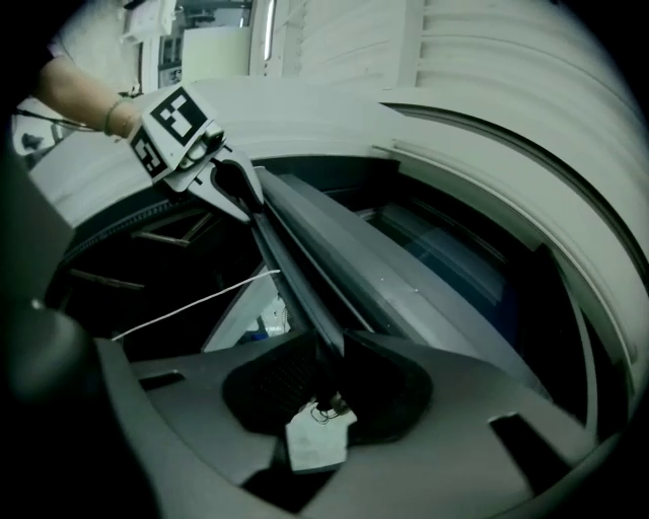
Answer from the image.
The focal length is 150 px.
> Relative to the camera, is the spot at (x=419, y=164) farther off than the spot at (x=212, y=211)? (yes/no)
Yes
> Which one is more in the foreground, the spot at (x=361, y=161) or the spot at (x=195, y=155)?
It's the spot at (x=195, y=155).
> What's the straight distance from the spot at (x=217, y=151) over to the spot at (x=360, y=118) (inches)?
~21.6 inches
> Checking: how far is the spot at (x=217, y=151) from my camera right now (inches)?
I'd say 6.0 inches.
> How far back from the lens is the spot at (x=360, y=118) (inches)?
Around 17.6 inches.
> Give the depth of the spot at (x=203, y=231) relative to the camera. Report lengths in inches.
13.7 inches from the camera.
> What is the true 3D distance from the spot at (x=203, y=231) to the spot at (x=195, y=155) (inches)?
Roughly 11.5 inches in a straight line.
